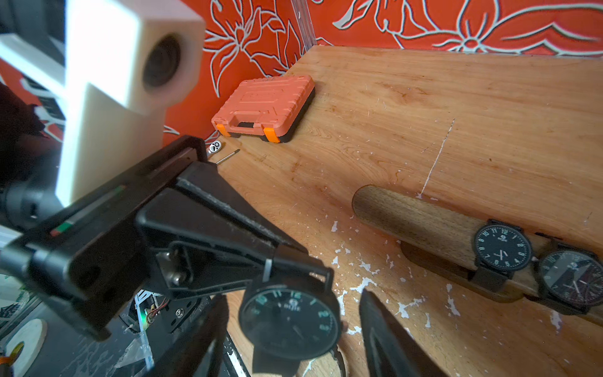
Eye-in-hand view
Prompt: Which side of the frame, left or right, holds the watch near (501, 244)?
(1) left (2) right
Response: 2

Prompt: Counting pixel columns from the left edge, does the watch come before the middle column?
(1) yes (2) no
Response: 2

